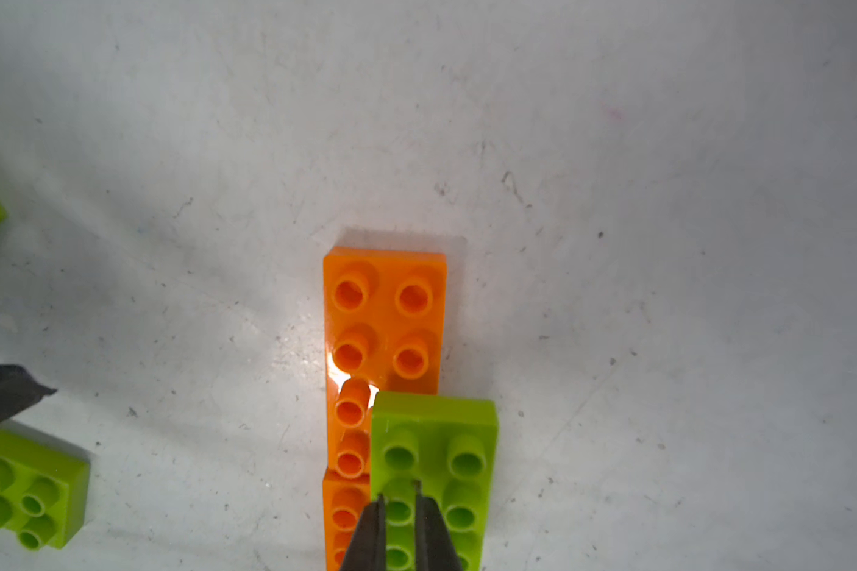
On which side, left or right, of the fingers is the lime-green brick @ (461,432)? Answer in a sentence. Relative to the gripper, the lime-green brick @ (461,432) is on the right.
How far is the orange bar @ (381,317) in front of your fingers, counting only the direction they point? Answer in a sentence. Along the gripper's pointing direction, the orange bar @ (381,317) lies ahead of the fingertips by 31 mm.
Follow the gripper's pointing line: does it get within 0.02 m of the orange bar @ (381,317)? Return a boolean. false
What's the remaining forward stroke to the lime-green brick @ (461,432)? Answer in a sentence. Looking down the gripper's axis, the fingertips are behind the lime-green brick @ (461,432) by 14 mm.
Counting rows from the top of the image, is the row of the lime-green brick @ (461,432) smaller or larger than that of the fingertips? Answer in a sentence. The row number is smaller for the lime-green brick @ (461,432).
